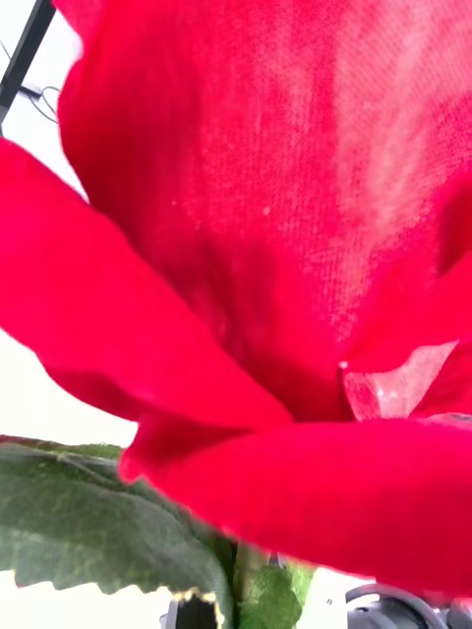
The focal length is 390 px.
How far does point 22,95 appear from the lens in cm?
169.9
